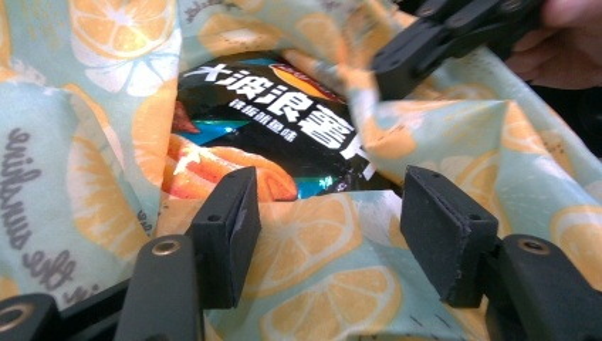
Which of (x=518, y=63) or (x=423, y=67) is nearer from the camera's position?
(x=423, y=67)

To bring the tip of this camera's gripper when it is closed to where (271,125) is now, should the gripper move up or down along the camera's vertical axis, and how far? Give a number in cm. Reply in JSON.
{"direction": "up", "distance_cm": 2.7}

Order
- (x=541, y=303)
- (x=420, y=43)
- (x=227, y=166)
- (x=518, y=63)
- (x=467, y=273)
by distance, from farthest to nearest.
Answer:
(x=518, y=63), (x=420, y=43), (x=227, y=166), (x=467, y=273), (x=541, y=303)

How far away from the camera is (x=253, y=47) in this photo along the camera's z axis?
176 mm

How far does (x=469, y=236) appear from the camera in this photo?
6.8 centimetres

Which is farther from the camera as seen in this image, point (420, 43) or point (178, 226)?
point (420, 43)

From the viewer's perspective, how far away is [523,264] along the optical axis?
59 millimetres

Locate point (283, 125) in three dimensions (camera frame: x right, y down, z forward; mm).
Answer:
(-8, -20, 138)

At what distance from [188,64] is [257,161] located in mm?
76

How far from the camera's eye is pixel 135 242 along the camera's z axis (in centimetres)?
7.9

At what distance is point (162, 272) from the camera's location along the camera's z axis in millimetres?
58

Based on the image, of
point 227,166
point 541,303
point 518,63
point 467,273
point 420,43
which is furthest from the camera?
point 518,63

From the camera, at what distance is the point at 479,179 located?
11.5cm

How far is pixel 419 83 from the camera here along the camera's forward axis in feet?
0.521

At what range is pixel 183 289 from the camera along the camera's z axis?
5.4 centimetres

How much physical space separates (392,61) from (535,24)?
0.075 metres

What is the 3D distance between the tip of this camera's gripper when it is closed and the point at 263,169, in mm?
28

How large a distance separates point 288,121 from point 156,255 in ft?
0.298

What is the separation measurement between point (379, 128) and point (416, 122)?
16 millimetres

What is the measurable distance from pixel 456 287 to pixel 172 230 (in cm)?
7.6

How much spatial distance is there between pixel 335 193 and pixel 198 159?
5.5 centimetres

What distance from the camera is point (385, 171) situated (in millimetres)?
130

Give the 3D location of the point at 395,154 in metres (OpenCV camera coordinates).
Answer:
(0.039, -0.007, 0.126)

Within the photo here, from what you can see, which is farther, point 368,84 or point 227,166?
point 368,84

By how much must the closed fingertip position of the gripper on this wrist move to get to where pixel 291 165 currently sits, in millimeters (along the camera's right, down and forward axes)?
(-14, -10, 15)

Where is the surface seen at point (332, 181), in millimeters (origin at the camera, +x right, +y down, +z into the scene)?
(12, 4, 119)

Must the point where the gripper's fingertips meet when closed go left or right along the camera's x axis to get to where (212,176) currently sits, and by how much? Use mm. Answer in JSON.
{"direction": "left", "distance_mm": 43}
